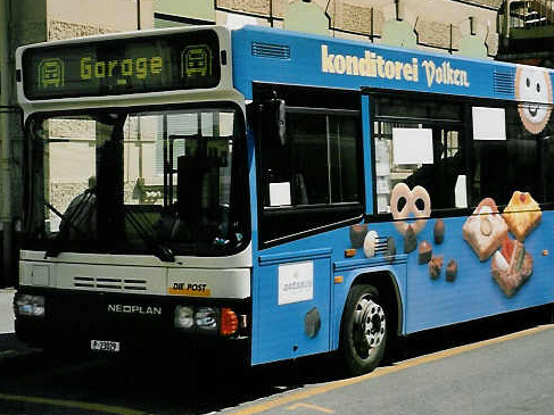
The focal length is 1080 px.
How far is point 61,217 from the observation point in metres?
8.35

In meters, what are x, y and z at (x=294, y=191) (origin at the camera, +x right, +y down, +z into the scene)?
(0.13, -0.12, 8.13)

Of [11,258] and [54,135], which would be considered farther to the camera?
[11,258]

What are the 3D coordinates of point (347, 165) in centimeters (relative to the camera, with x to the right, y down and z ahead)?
(57, -34, 869)

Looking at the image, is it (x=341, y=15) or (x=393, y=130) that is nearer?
(x=393, y=130)

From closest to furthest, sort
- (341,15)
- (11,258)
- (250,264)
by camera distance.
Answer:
1. (250,264)
2. (11,258)
3. (341,15)

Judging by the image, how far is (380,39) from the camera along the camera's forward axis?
2046cm

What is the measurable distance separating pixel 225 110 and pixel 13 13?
731 centimetres

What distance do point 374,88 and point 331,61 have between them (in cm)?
62

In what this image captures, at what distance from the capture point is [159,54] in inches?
310

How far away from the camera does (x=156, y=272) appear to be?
781 centimetres

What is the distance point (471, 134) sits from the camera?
10.2 meters

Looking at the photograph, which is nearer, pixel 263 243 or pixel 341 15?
pixel 263 243

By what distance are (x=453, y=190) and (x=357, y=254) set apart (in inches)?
64.0

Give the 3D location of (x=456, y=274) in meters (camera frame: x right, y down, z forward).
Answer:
(1.69, 0.63, 10.10)

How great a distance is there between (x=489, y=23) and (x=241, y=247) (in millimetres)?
18113

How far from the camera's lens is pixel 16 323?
335 inches

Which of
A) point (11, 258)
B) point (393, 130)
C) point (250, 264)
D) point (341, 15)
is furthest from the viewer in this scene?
point (341, 15)

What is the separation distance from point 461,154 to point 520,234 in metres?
1.47

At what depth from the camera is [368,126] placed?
8.91 meters

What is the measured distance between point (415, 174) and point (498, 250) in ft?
5.60

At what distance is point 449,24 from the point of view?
2284 centimetres

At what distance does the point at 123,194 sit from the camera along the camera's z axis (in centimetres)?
802
